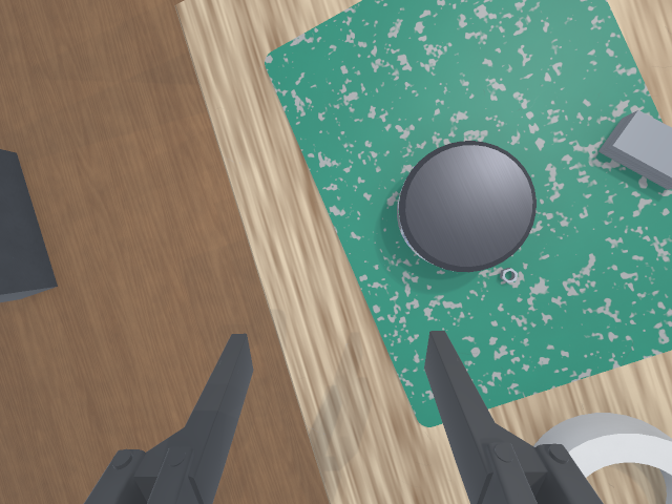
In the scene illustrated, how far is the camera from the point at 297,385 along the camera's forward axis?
256 mm

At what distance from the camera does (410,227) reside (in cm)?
20.1

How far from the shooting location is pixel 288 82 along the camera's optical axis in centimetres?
24.4

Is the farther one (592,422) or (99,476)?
(99,476)

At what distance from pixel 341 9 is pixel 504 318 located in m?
0.267

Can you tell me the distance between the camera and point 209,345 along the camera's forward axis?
39.29 inches

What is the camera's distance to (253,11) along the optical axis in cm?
24.9

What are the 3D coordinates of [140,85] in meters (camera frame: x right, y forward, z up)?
(-0.636, 0.996, 0.540)

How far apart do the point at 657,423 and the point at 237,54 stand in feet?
1.384

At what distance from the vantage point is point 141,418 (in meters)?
1.046

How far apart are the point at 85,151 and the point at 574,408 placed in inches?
54.33

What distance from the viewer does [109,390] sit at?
1060 mm

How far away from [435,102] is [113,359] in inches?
49.94

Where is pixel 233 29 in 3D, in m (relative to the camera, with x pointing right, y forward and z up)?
(-0.084, 0.252, 0.182)

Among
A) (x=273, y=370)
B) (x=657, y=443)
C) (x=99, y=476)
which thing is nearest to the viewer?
(x=657, y=443)

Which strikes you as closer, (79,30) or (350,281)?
(350,281)

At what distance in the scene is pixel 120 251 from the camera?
3.385 ft
